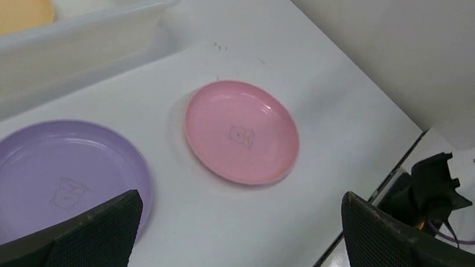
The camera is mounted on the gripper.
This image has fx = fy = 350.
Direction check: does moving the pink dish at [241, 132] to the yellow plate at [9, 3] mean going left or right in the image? left
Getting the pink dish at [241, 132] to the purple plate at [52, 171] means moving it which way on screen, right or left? left
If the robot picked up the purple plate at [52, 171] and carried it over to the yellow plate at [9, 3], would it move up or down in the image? up
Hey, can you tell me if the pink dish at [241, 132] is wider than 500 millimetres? no
